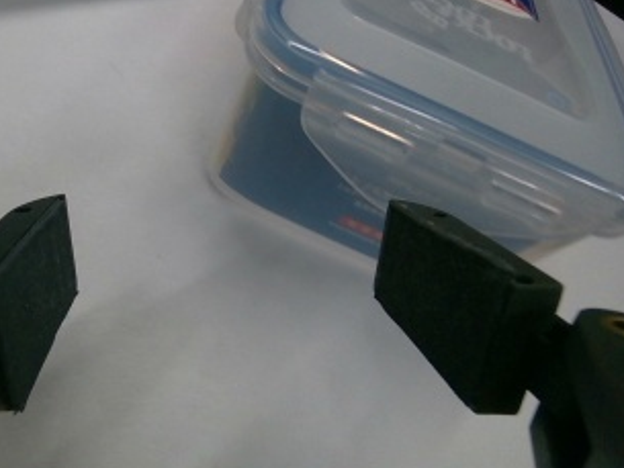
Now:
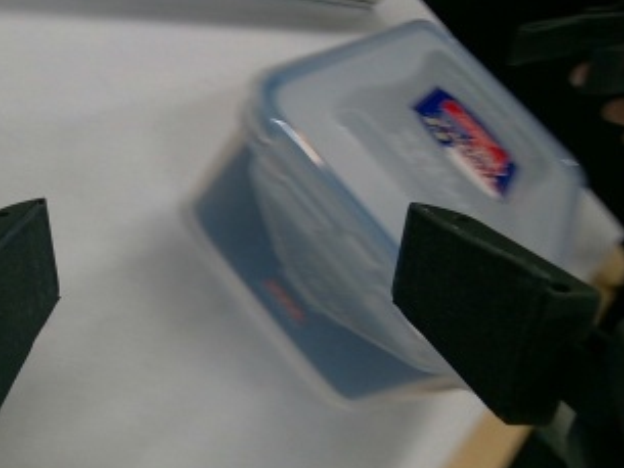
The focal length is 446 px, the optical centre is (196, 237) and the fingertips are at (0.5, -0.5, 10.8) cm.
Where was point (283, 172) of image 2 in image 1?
[337, 108]
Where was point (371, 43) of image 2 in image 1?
out of view
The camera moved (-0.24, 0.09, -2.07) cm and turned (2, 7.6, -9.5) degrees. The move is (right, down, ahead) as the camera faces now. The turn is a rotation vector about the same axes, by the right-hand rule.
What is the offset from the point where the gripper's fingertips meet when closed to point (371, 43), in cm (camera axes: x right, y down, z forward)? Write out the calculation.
In image 1: out of view, so can't triangulate
Depth by eye ~ 20.1 cm
Right of the camera = (x - centre x) * depth / focal length = (371 - 196) * 20.1 / 446 = 7.9 cm
Down from the camera = (y - centre y) * depth / focal length = (43 - 237) * 20.1 / 446 = -8.7 cm
From the fingertips = (right, down, depth) - fingertips = (7.9, -8.7, 20.1) - (0.5, -0.5, 10.8) = (7.4, -8.2, 9.3) cm
Between the fingers? no
